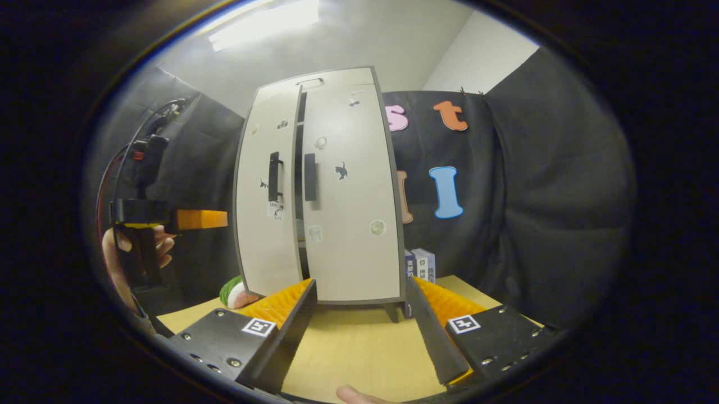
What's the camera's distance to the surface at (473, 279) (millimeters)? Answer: 910 mm
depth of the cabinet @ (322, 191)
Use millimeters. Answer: 518 mm
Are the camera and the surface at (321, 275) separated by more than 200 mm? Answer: yes
